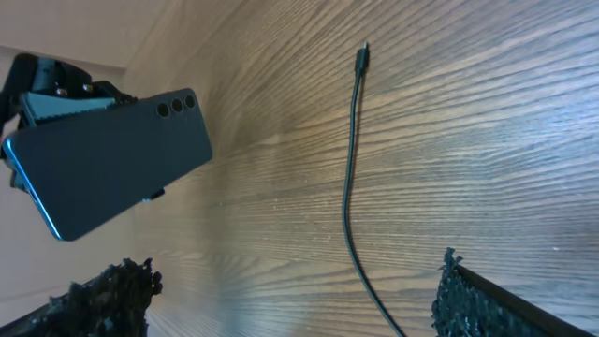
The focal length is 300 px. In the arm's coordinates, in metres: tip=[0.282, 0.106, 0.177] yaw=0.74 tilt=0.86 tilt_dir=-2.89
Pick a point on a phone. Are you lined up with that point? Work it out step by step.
Phone: at (94, 160)
Where the gripper would land if lowered straight down: (479, 204)
Error right in the image ~ -0.182 m
Error up in the image ~ 0.031 m
Image right, in the arm's axes = (cos(yaw), sin(yaw)) = (cos(0.74), sin(0.74)) = (0.738, 0.674)
Image up, in the arm's axes = (-sin(yaw), cos(yaw)) = (-0.674, 0.738)
Move = error right * image right + error up * image up = -0.182 * (0.738, 0.674) + 0.031 * (-0.674, 0.738) = (-0.155, -0.100) m
New position = tip + move = (0.282, 0.106) + (-0.155, -0.100) = (0.127, 0.006) m
Distance to move = sqrt((-0.155)**2 + (-0.100)**2) = 0.184 m
Lined up (within 0.02 m)? 0.184 >= 0.02, so no
